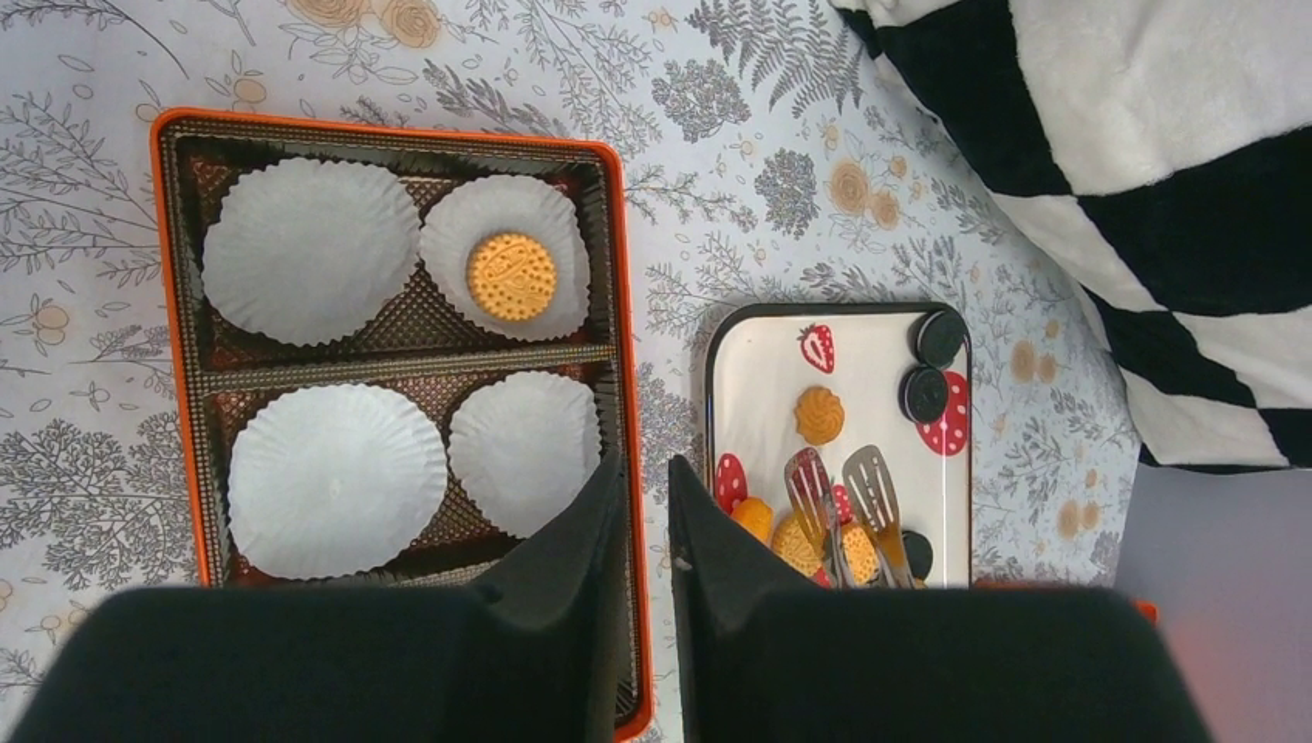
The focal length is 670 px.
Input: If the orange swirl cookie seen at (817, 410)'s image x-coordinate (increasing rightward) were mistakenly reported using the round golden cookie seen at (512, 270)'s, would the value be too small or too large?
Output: too small
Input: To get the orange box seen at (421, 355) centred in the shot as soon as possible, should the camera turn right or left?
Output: left
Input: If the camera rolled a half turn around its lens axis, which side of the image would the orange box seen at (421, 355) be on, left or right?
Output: right
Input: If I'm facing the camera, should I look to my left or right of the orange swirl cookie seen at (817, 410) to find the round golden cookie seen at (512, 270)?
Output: right
